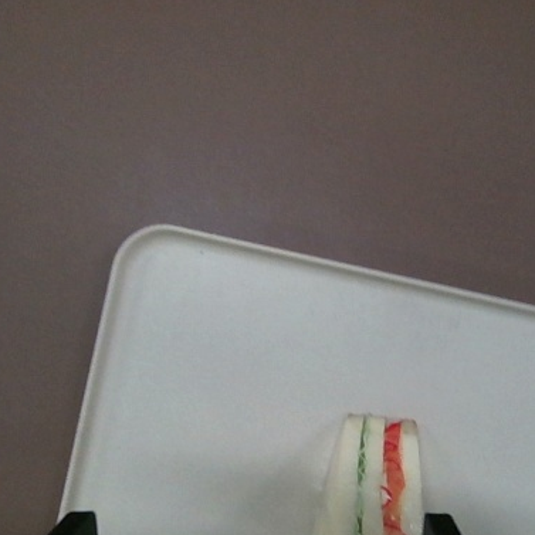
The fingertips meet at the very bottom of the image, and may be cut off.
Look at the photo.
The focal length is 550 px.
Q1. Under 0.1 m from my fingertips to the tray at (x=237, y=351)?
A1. no

